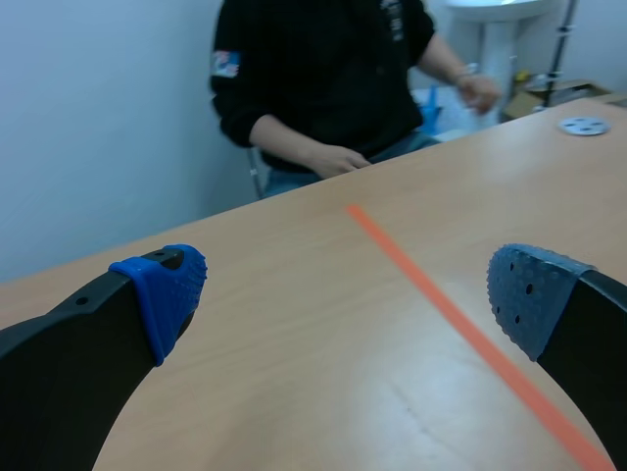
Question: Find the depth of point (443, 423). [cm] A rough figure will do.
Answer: Roughly 32 centimeters

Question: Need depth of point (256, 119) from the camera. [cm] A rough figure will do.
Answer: Roughly 85 centimeters

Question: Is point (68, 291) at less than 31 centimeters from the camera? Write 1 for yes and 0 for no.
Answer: 0

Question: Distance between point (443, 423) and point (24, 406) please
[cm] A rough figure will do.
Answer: Roughly 32 centimeters

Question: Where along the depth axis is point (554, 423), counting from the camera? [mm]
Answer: Roughly 307 millimeters

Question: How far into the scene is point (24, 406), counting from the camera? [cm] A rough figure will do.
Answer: Roughly 6 centimeters

